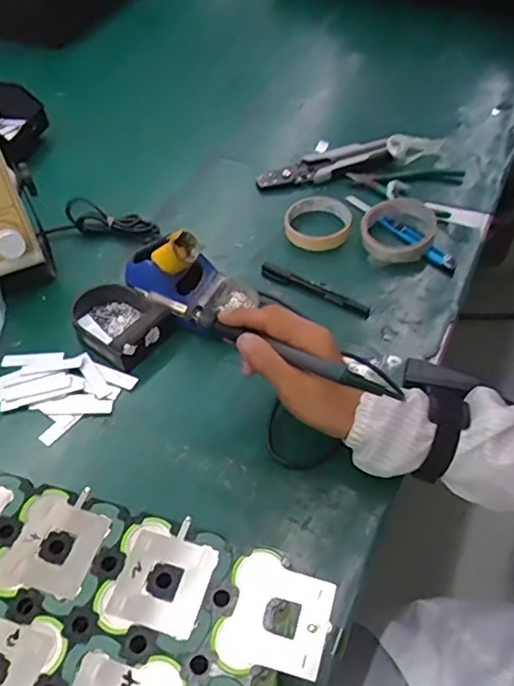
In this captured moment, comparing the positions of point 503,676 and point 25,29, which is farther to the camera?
point 25,29

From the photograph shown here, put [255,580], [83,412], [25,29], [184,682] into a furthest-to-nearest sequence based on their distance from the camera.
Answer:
[25,29]
[83,412]
[255,580]
[184,682]

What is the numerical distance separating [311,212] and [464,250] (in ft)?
0.624

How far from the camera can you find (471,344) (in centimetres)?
148.6

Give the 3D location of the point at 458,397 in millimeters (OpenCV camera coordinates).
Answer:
(177, 48, 507)

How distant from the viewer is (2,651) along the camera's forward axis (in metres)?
0.304

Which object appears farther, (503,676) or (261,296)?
(261,296)

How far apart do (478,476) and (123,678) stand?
306 millimetres

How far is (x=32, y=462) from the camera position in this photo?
52.6 cm

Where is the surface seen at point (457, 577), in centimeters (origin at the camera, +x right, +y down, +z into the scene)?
(41.3, 48.3, 117.9)

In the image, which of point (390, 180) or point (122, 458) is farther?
point (390, 180)

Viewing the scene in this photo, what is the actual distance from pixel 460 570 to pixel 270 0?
4.005ft

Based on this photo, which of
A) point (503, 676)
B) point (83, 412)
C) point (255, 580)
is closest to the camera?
point (255, 580)

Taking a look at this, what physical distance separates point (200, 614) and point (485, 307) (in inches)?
48.24

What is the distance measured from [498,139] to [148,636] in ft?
2.689

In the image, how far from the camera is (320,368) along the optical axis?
18.05 inches

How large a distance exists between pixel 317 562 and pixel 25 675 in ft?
0.770

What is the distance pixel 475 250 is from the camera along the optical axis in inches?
27.07

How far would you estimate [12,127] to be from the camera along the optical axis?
833 mm

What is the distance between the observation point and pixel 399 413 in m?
0.470

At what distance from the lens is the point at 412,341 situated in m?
0.601

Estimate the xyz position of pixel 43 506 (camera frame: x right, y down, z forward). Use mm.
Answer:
(-131, 100, 353)

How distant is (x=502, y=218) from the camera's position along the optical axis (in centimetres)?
159.0
